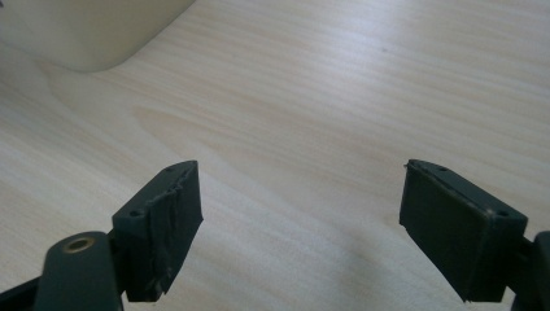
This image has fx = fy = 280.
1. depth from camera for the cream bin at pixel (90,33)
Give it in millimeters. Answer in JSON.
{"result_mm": 157}
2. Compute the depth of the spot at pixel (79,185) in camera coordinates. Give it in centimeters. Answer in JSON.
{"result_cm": 14}
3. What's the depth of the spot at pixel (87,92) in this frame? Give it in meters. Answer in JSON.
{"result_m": 0.17}
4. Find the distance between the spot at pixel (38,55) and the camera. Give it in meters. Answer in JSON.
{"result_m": 0.18}
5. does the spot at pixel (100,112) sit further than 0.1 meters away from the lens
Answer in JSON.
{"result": true}
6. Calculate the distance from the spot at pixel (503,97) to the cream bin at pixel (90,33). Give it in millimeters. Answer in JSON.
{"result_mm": 247}
